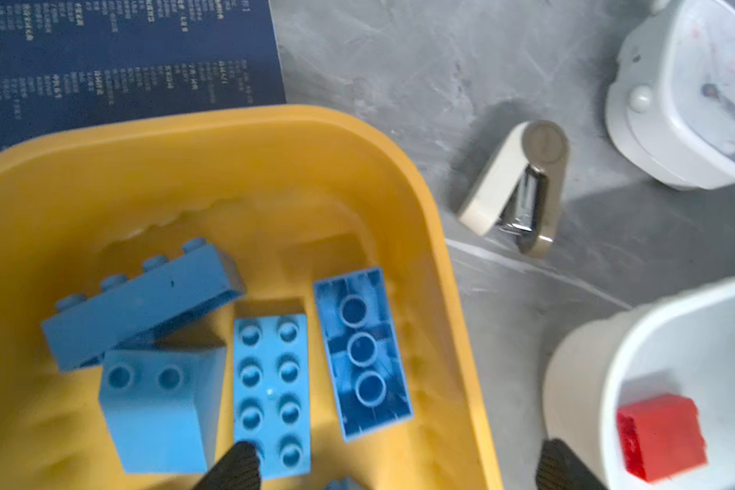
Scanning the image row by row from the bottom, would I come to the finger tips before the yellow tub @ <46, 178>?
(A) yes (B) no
(A) yes
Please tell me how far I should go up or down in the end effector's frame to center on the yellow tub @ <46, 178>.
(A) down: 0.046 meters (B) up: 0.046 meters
(B) up: 0.046 meters
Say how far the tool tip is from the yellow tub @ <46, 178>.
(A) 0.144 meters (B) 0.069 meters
(A) 0.144 meters
